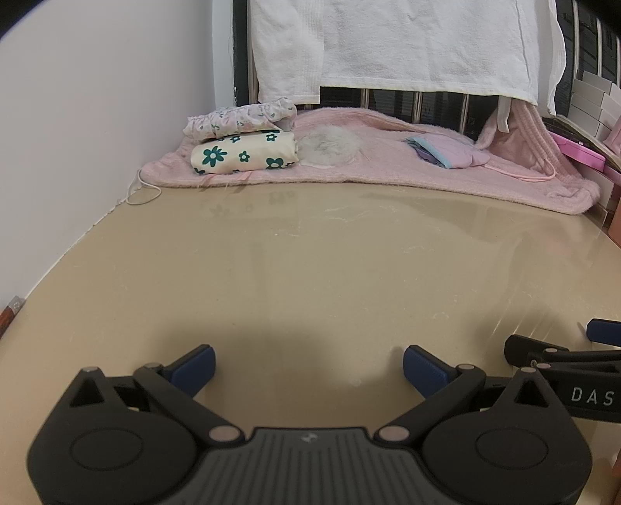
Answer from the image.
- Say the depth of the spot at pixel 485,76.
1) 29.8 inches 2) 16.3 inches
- 2) 16.3 inches
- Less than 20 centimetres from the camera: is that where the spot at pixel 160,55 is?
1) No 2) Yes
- 1) No
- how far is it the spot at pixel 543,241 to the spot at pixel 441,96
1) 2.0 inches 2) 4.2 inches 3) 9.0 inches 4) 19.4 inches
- 4) 19.4 inches
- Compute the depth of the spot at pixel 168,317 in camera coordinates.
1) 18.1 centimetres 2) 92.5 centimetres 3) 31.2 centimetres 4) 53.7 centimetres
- 1) 18.1 centimetres
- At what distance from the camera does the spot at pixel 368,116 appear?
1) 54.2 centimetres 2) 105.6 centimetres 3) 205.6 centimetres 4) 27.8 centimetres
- 1) 54.2 centimetres
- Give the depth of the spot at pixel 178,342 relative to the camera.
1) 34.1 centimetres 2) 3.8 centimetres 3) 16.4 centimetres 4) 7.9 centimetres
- 3) 16.4 centimetres
